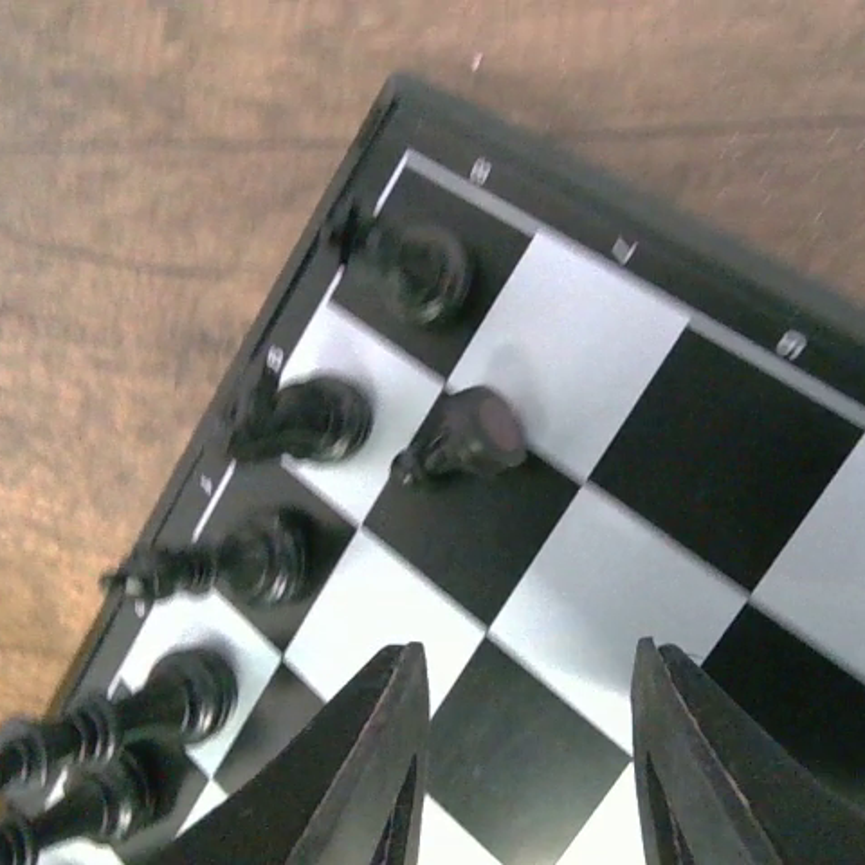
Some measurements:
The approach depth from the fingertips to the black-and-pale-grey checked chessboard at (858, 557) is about 1.5 cm.
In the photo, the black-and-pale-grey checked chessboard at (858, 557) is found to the right of the gripper.
